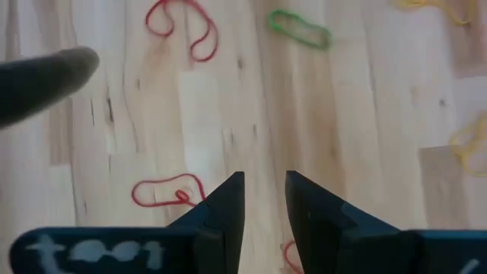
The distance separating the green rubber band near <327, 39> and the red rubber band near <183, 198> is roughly 23.9 cm.
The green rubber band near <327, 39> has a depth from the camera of 27.7 cm.
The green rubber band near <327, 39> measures 2.6 cm across.
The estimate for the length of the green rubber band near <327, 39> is 7.7 cm.
